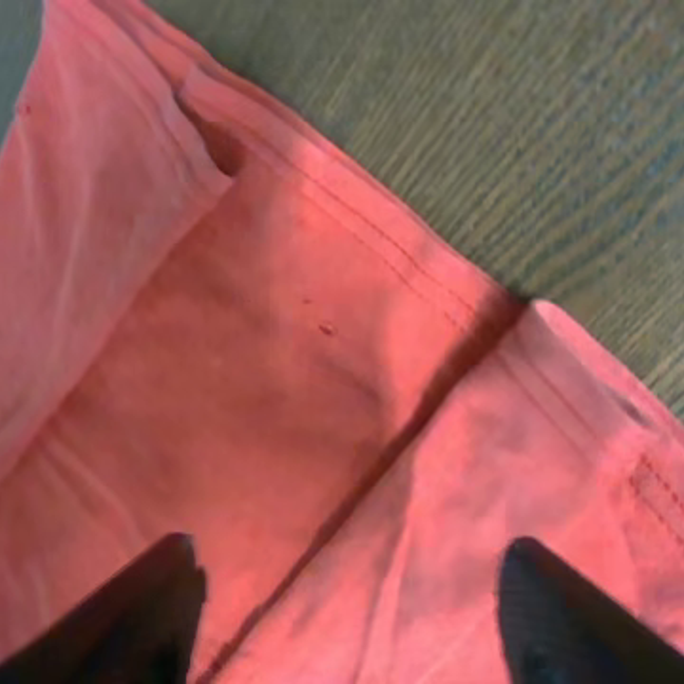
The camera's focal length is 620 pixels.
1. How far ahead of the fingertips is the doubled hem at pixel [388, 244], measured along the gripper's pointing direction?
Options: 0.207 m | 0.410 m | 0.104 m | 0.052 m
0.104 m
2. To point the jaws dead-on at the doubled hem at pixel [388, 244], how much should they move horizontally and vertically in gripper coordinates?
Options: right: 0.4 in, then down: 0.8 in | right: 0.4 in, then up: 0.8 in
right: 0.4 in, then up: 0.8 in
